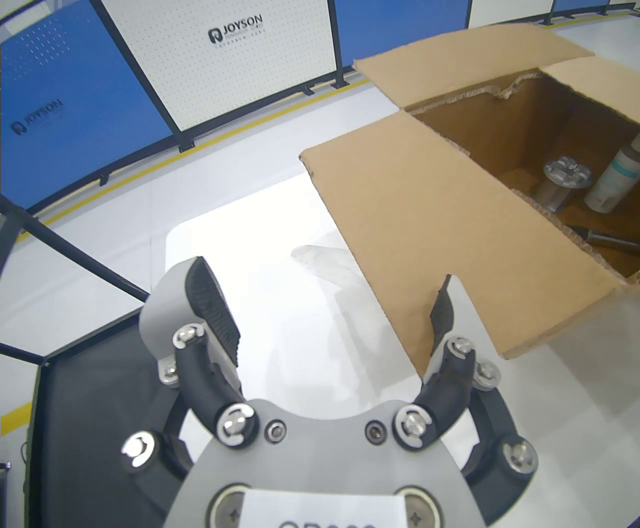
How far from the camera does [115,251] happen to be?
139.7cm

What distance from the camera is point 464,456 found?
0.677 feet

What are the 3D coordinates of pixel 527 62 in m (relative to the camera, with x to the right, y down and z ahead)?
(0.243, -0.244, 0.259)

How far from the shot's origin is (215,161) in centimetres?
178.9

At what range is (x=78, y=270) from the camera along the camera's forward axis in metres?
1.355

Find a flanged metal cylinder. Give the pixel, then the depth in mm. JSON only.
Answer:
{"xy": [562, 180], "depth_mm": 277}

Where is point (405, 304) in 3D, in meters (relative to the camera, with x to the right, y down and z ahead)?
(0.044, 0.023, 0.134)

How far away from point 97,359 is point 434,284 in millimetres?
810

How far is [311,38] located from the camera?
184.9 cm

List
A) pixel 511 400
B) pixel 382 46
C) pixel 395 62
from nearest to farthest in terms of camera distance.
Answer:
1. pixel 511 400
2. pixel 395 62
3. pixel 382 46

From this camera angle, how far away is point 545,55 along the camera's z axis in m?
0.265

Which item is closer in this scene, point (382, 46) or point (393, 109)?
point (393, 109)

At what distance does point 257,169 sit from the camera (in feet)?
5.345

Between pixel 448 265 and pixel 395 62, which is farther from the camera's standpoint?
pixel 395 62

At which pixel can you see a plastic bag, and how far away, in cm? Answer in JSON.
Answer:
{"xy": [325, 260], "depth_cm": 35.3}

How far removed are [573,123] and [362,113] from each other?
71.60 inches

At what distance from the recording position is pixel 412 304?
0.133 metres

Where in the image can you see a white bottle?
(614, 181)

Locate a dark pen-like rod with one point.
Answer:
(607, 241)

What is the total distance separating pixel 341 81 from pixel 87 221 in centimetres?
241.9

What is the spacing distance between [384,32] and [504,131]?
260.8cm
